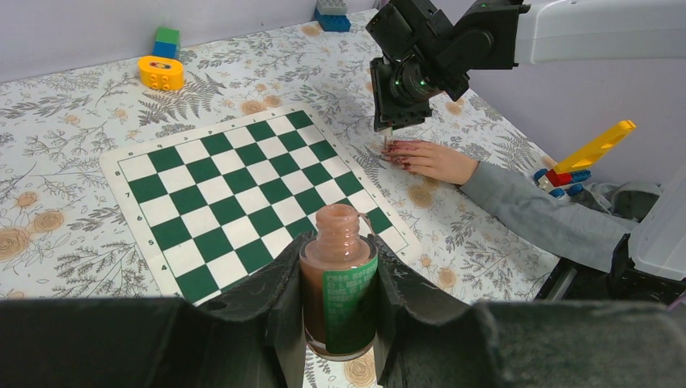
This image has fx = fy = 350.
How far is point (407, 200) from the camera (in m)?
0.57
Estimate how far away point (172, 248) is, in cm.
41.4
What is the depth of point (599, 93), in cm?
66.9
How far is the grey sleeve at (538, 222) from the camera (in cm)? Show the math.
Actual span ≈ 8.7 cm
Endpoints: (530, 242), (550, 196)
Span in pixels = √((550 - 530)² + (242 - 196)²) = 50 px
Depth = focal length × actual span / span in pixels = 350 × 8.7 / 50 = 60.9 cm
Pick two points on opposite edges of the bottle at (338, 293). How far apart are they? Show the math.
Actual span ≈ 5.1 cm
Endpoints: (338, 204), (338, 360)
Span in pixels = 360 - 204 = 156 px
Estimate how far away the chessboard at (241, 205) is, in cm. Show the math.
Actual span ≈ 33.8 cm
Endpoints: (130, 230), (367, 177)
Span in pixels = √((367 - 130)² + (230 - 177)²) = 243 px
Depth = focal length × actual span / span in pixels = 350 × 33.8 / 243 = 48.7 cm
